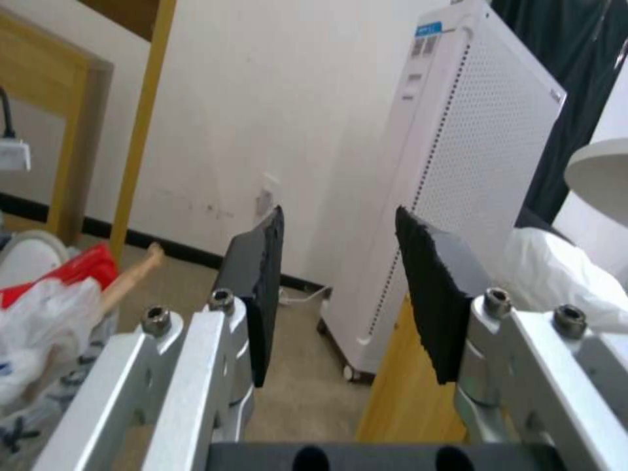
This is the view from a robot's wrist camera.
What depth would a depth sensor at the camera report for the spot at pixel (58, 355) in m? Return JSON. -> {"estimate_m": 0.267}
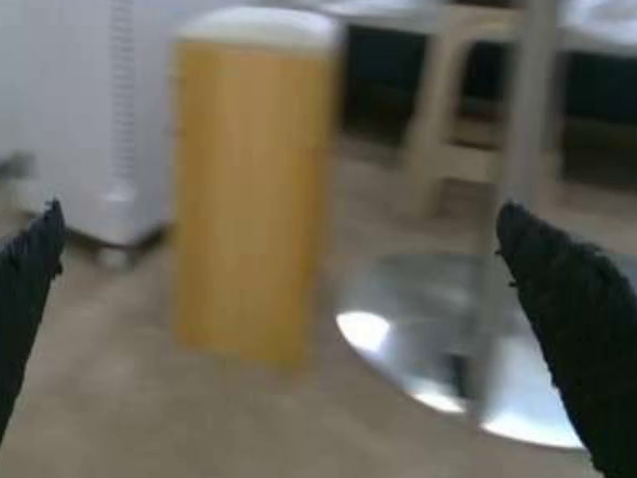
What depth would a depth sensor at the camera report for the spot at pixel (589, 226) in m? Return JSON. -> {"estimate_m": 1.565}
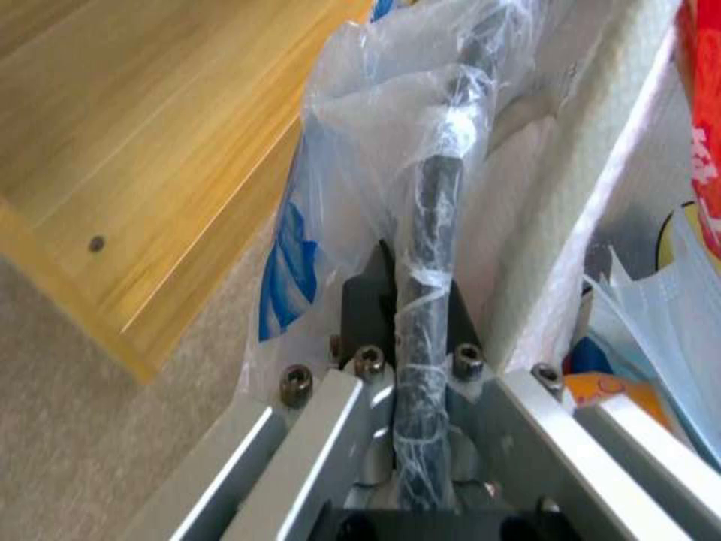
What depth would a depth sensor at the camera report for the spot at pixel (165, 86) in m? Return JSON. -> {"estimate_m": 0.420}
